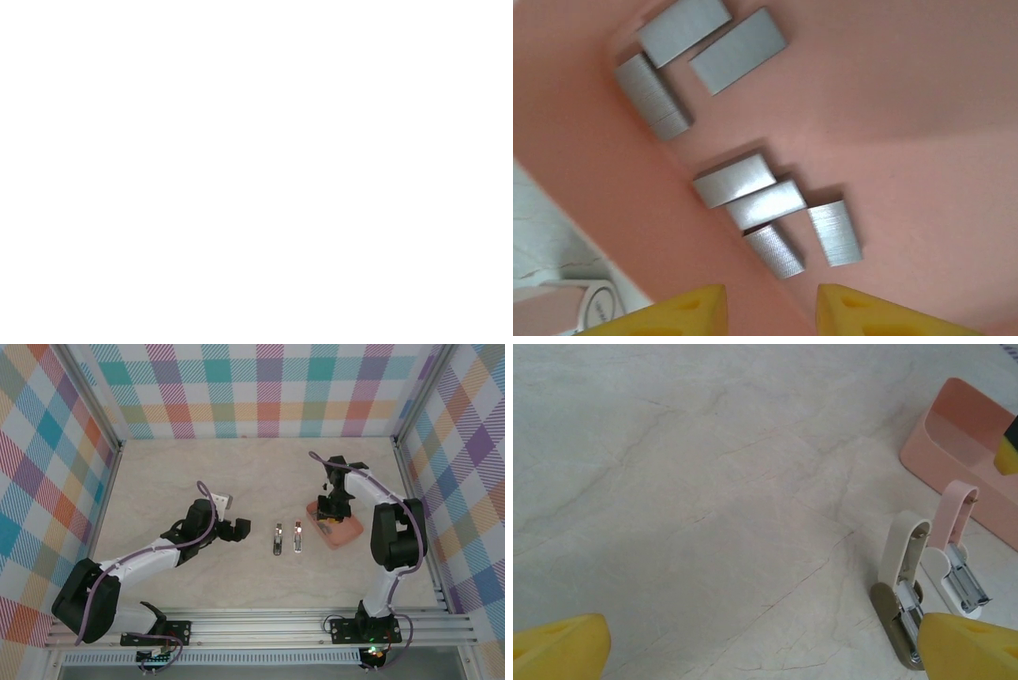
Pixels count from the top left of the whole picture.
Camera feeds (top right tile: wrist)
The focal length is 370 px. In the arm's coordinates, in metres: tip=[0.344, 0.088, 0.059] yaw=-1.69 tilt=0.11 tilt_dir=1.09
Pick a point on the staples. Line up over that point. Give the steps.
Staples: at (766, 203)
Where the gripper would land: (781, 214)
Error right in the image ≈ -0.005 m
Error up in the image ≈ 0.003 m
Image right, in the arm's axes = (cos(yaw), sin(yaw)) = (cos(-1.69), sin(-1.69)) = (-0.119, -0.993)
Image up, in the arm's axes = (-sin(yaw), cos(yaw)) = (0.993, -0.119)
Move = error right * image right + error up * image up = -0.005 * (-0.119, -0.993) + 0.003 * (0.993, -0.119) = (0.004, 0.005) m
Goal = tip + move = (0.344, 0.088) + (0.004, 0.005) = (0.348, 0.093) m
Distance to move = sqrt(0.004^2 + 0.005^2) = 0.006 m
Lined up before moving (within 0.02 m)? 0.006 < 0.02, so yes
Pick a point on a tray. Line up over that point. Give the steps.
Tray: at (919, 79)
Where the gripper would land: (781, 214)
Error right in the image ≈ 0.041 m
Error up in the image ≈ 0.047 m
Image right, in the arm's axes = (cos(yaw), sin(yaw)) = (cos(-1.69), sin(-1.69)) = (-0.119, -0.993)
Image up, in the arm's axes = (-sin(yaw), cos(yaw)) = (0.993, -0.119)
Move = error right * image right + error up * image up = 0.041 * (-0.119, -0.993) + 0.047 * (0.993, -0.119) = (0.042, -0.046) m
Goal = tip + move = (0.344, 0.088) + (0.042, -0.046) = (0.386, 0.042) m
Distance to move = sqrt(0.042^2 + (-0.046)^2) = 0.062 m
Lined up before moving (within 0.02 m)? 0.062 >= 0.02, so no
